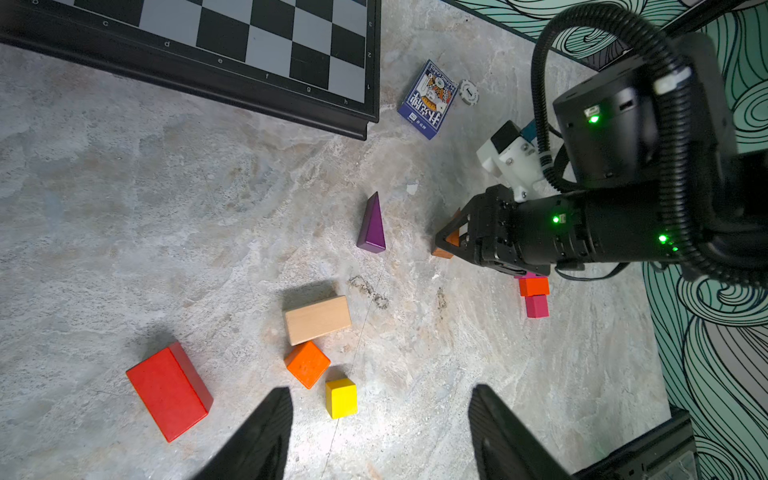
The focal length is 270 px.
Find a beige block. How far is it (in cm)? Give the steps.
Position in the image: (318, 319)
Opposite edges: (286, 329), (348, 310)
Size in the image = sqrt((348 - 286)**2 + (329 - 310)**2) = 65 px
Actual size ~ 5.8 cm
Depth = focal length * actual size / size in the image = 270 * 5.8 / 65 = 24.1 cm
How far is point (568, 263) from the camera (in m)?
0.223
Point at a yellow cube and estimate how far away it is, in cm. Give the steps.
Position in the image: (340, 391)
Opposite edges: (326, 399), (357, 398)
Size in the image = sqrt((357 - 326)**2 + (399 - 398)**2) = 31 px
Actual size ~ 2.9 cm
Depth = focal length * actual size / size in the image = 270 * 2.9 / 31 = 25.3 cm
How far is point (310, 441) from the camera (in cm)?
26.0
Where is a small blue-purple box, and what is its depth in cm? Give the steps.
Position in the image: (425, 105)
Opposite edges: (411, 88), (447, 110)
Size in the image = sqrt((447 - 411)**2 + (110 - 88)**2) = 42 px
Actual size ~ 5.7 cm
Depth = focal length * actual size / size in the image = 270 * 5.7 / 42 = 36.6 cm
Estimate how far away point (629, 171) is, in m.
0.165
